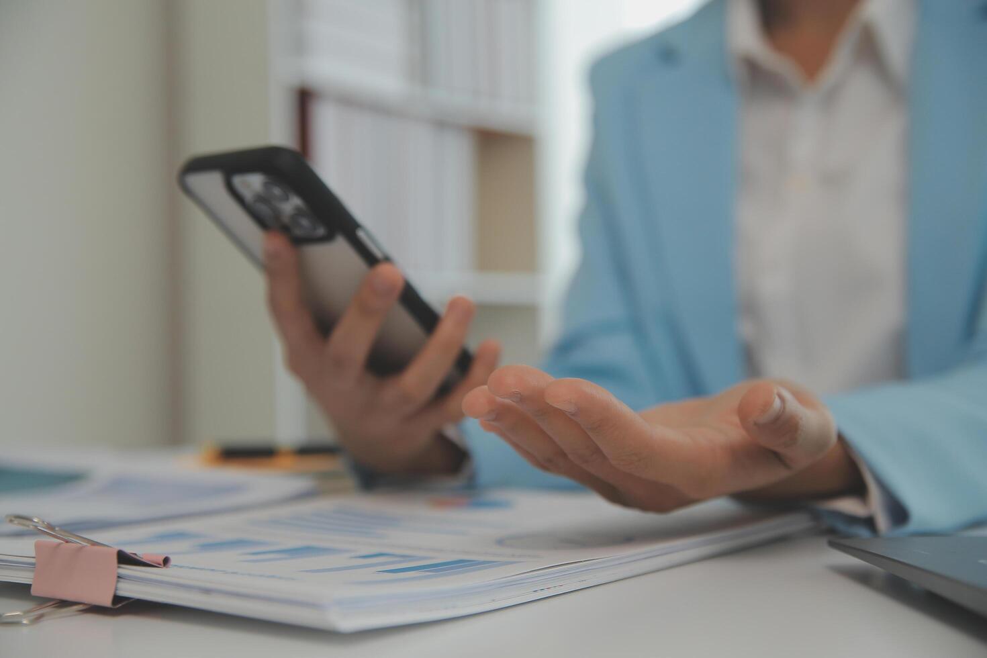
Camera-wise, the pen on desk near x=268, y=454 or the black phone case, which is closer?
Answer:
Of the two, the pen on desk near x=268, y=454 and the black phone case, the one nearest the camera is the black phone case.
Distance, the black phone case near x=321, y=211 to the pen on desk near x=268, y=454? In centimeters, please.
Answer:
Measured in 3D, the distance from the black phone case near x=321, y=211 to the pen on desk near x=268, y=454 is 25.6 centimeters.
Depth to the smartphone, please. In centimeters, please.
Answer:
The distance from the camera to the smartphone is 50.6 centimeters.
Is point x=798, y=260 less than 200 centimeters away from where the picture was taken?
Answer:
yes
